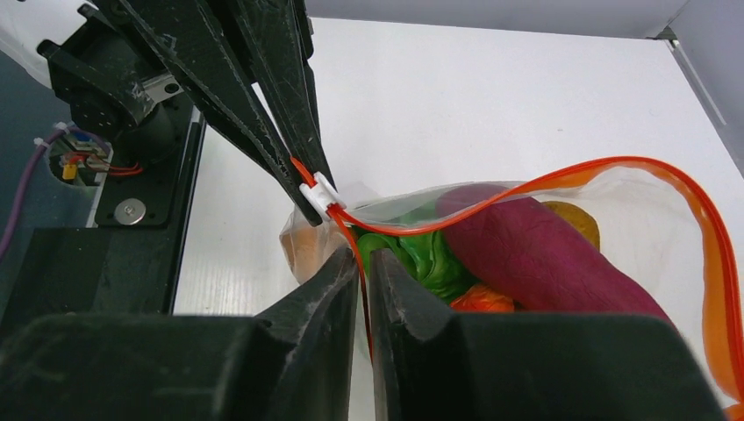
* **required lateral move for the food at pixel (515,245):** right
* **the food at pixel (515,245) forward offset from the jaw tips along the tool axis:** 1.1 cm
